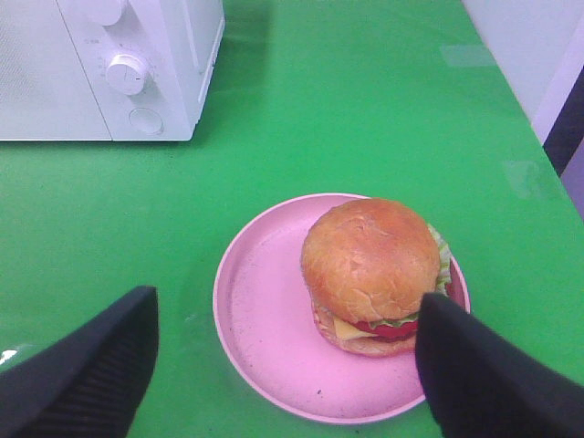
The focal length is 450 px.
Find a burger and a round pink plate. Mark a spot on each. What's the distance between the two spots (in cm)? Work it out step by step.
Burger: at (370, 264), depth ~ 30.8 cm
Round pink plate: at (265, 320), depth ~ 38.3 cm
Gap across the image ~ 9.5 cm
Depth gap = 38.3 - 30.8 = 7.5 cm
Total distance = sqrt(gap across the image**2 + depth gap**2) = sqrt(9.5**2 + 7.5**2) = 12.1 cm
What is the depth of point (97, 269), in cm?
43.2
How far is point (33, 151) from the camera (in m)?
0.551
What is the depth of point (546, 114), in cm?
56.2
